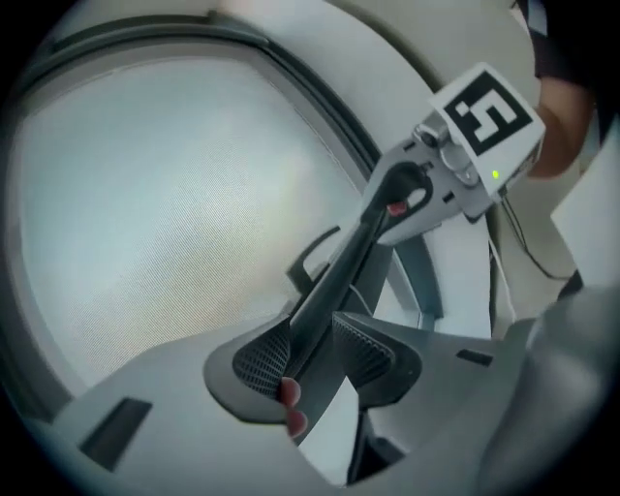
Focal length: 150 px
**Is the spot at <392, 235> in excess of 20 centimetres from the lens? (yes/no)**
no

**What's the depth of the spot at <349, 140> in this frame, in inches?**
15.0

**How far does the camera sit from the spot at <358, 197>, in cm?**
45.7

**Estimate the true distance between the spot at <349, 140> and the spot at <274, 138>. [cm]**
22.8

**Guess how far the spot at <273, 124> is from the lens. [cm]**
31.0

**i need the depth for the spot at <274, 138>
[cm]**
29.9

